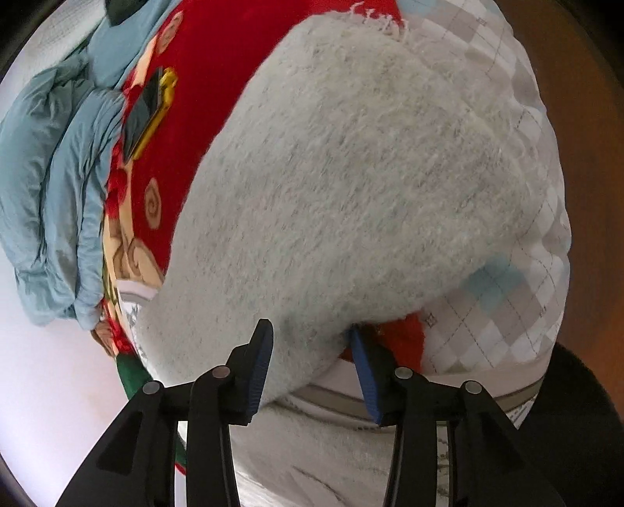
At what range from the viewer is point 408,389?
0.203 feet

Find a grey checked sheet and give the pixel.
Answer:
(527,292)

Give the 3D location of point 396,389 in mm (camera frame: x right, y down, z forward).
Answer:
(28, 40, 66)

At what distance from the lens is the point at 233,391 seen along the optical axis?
2.65 inches

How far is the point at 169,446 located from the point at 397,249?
0.345 ft

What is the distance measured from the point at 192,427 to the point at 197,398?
0.45 inches

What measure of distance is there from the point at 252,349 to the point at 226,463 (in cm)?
5.2

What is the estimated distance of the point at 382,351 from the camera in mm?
86

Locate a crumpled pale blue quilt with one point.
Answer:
(58, 186)

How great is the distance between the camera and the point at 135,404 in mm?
51

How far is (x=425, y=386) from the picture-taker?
62mm

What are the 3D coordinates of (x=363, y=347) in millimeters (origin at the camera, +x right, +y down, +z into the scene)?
(22, 33, 89)

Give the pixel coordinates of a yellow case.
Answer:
(150, 111)

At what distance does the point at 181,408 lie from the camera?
2.25 inches

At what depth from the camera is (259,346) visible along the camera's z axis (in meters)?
0.09

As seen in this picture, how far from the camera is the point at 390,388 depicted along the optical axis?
0.220 feet
